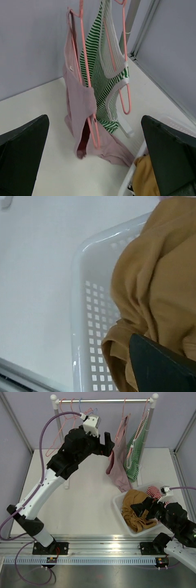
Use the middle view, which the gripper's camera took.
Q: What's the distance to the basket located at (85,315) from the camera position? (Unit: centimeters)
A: Around 30.9cm
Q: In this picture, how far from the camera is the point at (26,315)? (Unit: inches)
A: Around 18.7in
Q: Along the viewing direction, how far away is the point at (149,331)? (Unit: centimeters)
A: Around 26.0cm
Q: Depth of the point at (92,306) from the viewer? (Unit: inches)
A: Around 12.8in
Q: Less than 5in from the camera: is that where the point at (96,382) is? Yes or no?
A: No
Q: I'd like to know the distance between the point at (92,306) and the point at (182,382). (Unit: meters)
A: Around 0.236m
